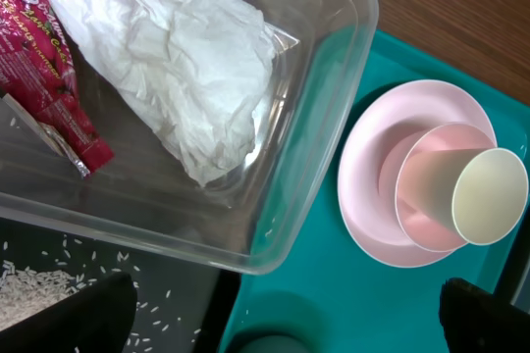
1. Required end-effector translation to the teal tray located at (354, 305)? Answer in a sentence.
0.070 metres right, 0.201 metres down and 0.175 metres forward to get there.
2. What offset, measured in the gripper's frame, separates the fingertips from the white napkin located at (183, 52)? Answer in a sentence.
The white napkin is 0.074 metres left, 0.053 metres up and 0.166 metres forward.
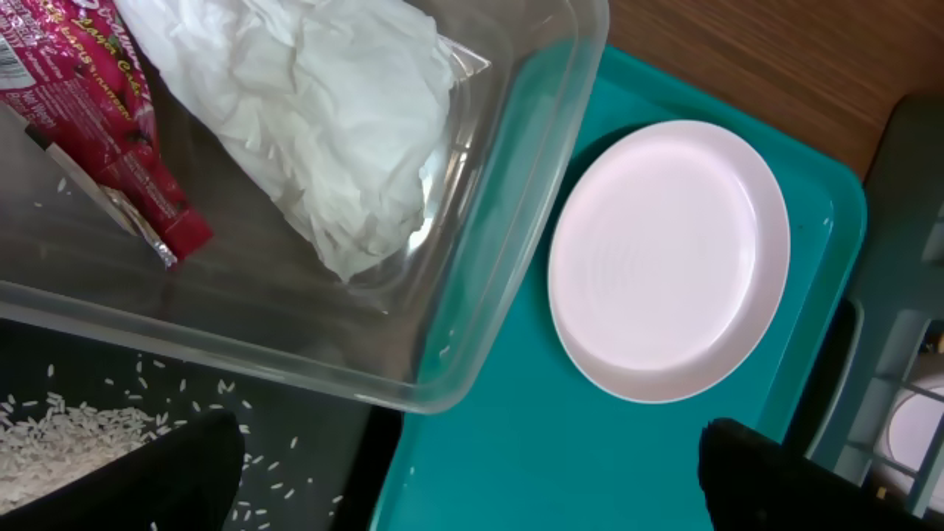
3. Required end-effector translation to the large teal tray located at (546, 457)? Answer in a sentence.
0.051 metres right, 0.194 metres down and 0.170 metres forward to get there.
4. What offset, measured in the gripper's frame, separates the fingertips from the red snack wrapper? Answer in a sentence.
The red snack wrapper is 0.162 metres left, 0.053 metres up and 0.134 metres forward.
